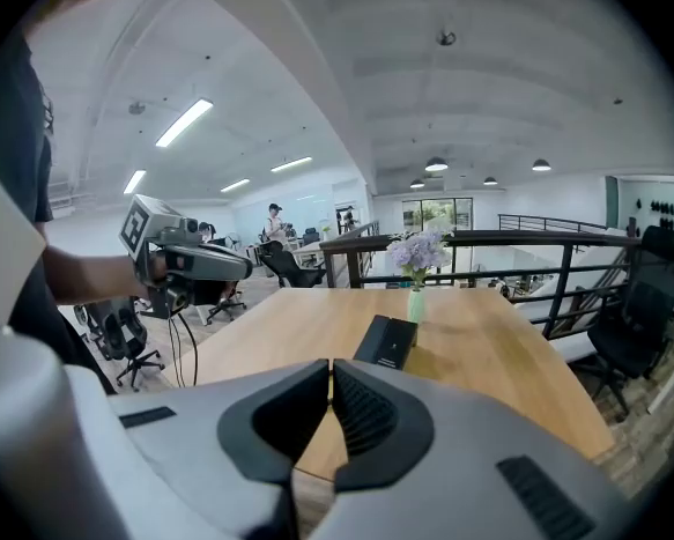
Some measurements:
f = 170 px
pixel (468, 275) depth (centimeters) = 83.9
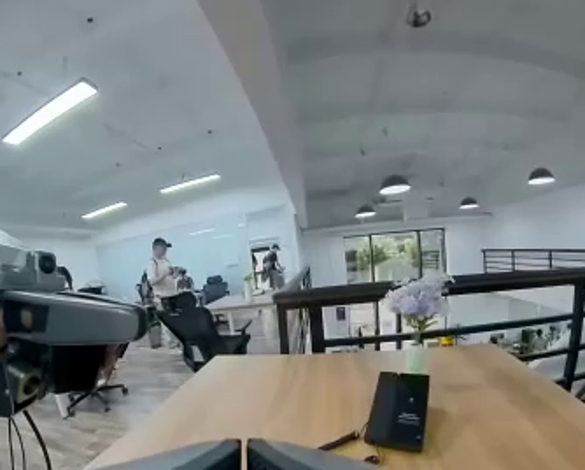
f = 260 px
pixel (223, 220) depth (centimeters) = 554.6
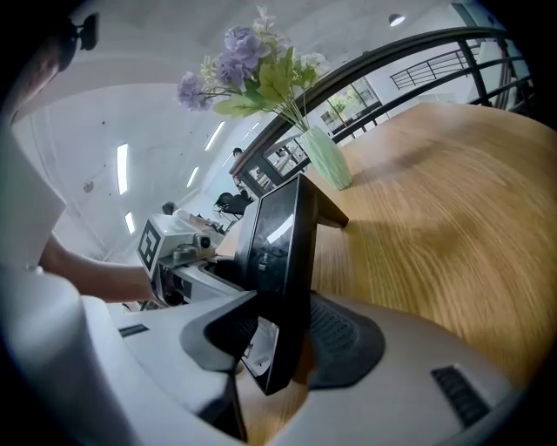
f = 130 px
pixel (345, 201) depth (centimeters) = 21.2
